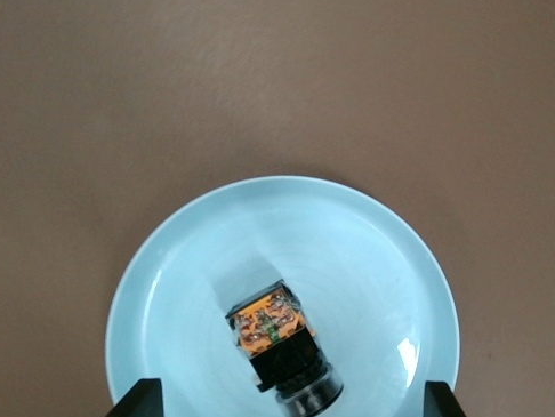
Where does the blue plate seen at (182, 269) sit laterally compared with the fingertips?
Left: 2.5 inches
Looking through the wrist camera, do I go up or down to face the blue plate seen at (182, 269) head-on?
Up
How far must the jaws travel forward to reach the level of the blue plate seen at (182, 269)?
3.1 inches
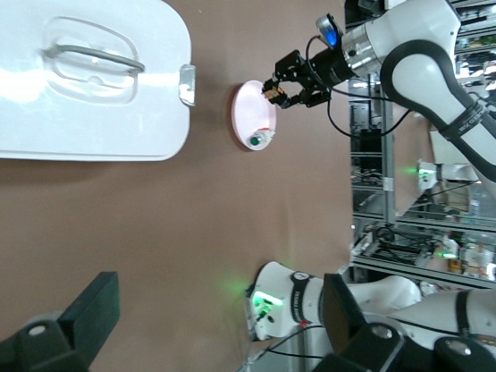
Where does the box seen at (62, 78) sit laterally compared with the fingertips?
Left: 7.8 inches
Looking through the wrist camera, do I go up or down to face the box seen at (62, 78) head-on?
Up
How far must the jaws travel forward to reach the level of the box seen at (62, 78)?
9.6 inches
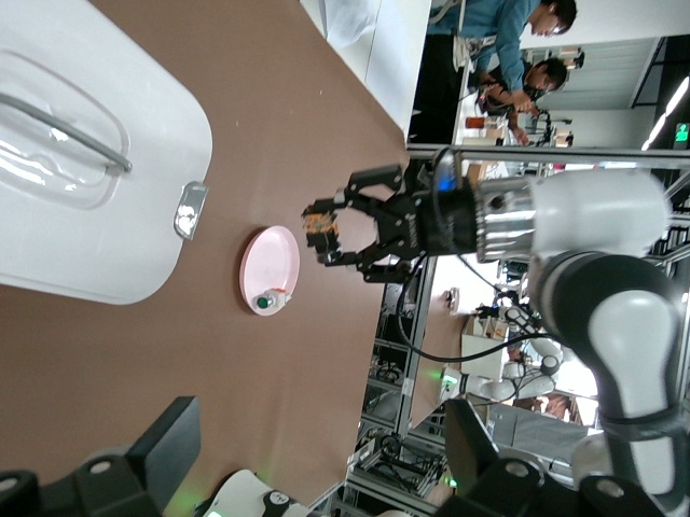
Where does the switch seen at (317, 222) sit laterally compared with the fingertips?
Left: 1.2 inches
Looking through the wrist camera, do I go up or down to face the switch seen at (317, 222) head-on?
Up
How far must the jaws travel forward to reach the level of the box seen at (97, 215)?
8.6 inches
